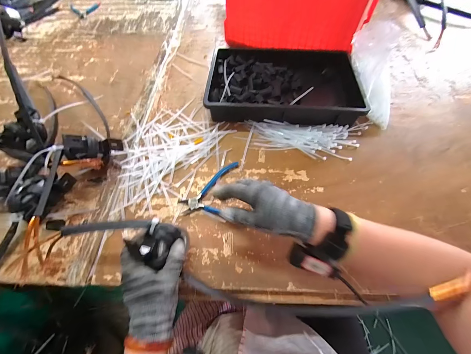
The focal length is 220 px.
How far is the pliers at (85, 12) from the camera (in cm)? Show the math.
Opposite edges: (70, 7), (100, 5)
True size across the view ≈ 12.2 cm
Apparent size = sqrt((100 - 70)^2 + (7 - 5)^2) = 30 px
Distance from the camera = focal length * true size / apparent size = 220 * 12.2 / 30 = 89.5 cm
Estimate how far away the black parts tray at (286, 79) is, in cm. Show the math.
Opposite edges: (203, 97), (365, 101)
True size across the view ≈ 43.2 cm
Apparent size = sqrt((365 - 203)^2 + (101 - 97)^2) = 162 px
Distance from the camera = focal length * true size / apparent size = 220 * 43.2 / 162 = 58.7 cm
